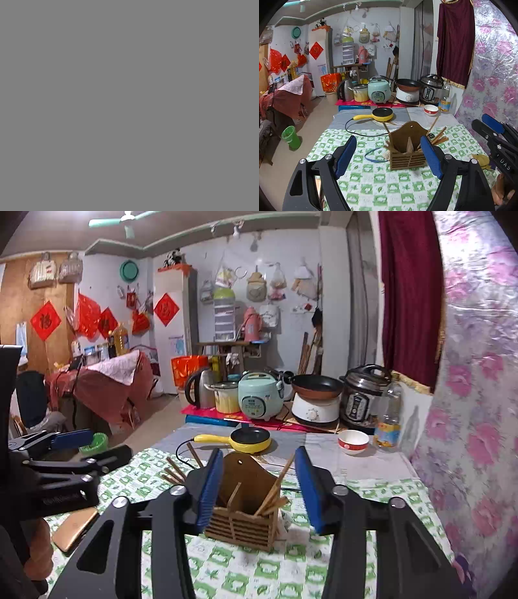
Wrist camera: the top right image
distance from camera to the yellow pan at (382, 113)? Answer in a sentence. The yellow pan at (382, 113) appears at a camera distance of 69.6 cm.
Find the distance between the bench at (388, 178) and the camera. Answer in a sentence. The z-distance from the camera to the bench at (388, 178) is 31.1 cm.
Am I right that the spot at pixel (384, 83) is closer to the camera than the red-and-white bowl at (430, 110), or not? No.
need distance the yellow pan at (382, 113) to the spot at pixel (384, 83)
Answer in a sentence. Measured point to point, the yellow pan at (382, 113) and the spot at pixel (384, 83) are 28.7 cm apart.
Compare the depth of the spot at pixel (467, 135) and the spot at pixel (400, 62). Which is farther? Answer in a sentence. Between the spot at pixel (467, 135) and the spot at pixel (400, 62), the greater distance from the camera belongs to the spot at pixel (400, 62).
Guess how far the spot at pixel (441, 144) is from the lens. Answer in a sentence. The distance between the camera and the spot at pixel (441, 144) comes out to 46.2 cm.
